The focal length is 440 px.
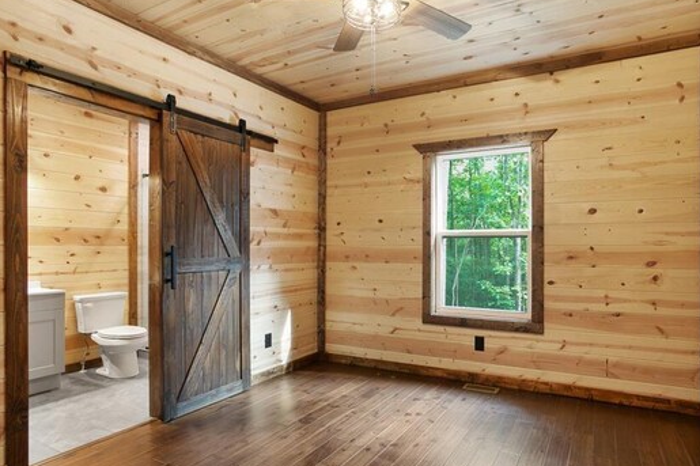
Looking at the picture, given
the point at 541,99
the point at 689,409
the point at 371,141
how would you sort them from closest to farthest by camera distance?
1. the point at 689,409
2. the point at 541,99
3. the point at 371,141

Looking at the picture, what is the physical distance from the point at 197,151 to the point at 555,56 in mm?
2901

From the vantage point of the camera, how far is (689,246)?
302 centimetres

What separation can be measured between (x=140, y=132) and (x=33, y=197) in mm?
1253

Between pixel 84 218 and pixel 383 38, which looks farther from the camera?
pixel 84 218

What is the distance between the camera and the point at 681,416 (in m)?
2.95

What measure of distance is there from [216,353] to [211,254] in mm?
781

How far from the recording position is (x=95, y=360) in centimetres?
468

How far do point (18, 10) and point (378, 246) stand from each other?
3.09 m

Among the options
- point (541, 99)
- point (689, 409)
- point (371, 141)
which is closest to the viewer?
point (689, 409)

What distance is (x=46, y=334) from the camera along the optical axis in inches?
151

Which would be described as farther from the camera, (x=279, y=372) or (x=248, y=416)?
(x=279, y=372)

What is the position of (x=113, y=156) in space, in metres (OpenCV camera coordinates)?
(-2.51, -0.81, 4.94)

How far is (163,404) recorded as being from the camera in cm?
314

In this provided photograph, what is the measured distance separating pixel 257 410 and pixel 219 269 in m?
1.12

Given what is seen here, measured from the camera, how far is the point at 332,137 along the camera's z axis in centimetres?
471

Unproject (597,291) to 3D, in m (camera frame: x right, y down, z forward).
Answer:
(1.94, 0.46, 3.33)

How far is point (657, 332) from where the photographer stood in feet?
10.2

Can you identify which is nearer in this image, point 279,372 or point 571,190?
point 571,190

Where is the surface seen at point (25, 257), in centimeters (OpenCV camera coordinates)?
(-174, 13, 251)

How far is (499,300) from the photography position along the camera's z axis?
12.6 feet

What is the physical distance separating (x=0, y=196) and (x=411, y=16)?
233 centimetres

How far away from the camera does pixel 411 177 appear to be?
4.24m
